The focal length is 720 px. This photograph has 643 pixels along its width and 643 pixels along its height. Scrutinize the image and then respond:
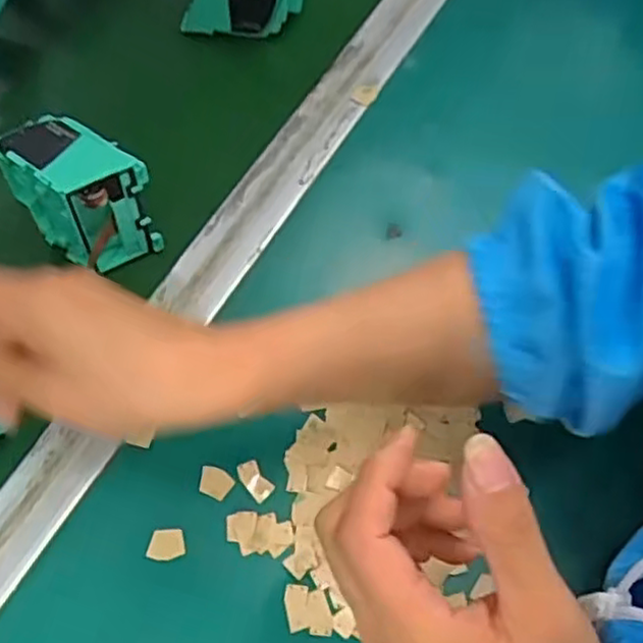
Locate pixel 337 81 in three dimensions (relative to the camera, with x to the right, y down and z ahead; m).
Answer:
(0.009, -0.152, 0.485)

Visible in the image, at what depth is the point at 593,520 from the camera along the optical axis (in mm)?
349

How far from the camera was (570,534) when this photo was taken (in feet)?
1.147

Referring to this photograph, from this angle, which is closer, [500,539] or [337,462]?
[500,539]

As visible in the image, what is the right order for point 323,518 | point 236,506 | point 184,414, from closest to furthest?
point 323,518, point 184,414, point 236,506

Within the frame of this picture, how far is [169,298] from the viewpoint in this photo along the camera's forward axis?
401mm

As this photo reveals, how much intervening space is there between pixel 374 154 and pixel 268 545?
249 mm

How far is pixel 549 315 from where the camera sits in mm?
293

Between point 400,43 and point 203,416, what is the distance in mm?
335

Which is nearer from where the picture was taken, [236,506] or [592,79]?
[236,506]

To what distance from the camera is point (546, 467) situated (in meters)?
0.362

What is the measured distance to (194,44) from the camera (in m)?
0.509

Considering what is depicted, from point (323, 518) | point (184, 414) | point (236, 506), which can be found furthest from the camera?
point (236, 506)

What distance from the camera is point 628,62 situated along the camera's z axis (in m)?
0.573

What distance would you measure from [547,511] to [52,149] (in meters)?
0.303

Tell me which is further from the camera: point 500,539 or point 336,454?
point 336,454

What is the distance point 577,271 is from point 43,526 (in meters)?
0.259

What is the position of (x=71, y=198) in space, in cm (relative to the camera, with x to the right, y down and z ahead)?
(-12.4, -6.0, 35.7)

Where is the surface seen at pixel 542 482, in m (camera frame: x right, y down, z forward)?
(0.109, 0.081, 0.360)

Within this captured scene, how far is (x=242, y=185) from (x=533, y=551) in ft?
0.957

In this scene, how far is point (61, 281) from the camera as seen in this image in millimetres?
274

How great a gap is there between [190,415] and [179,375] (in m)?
0.017

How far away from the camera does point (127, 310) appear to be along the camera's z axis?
0.281 metres
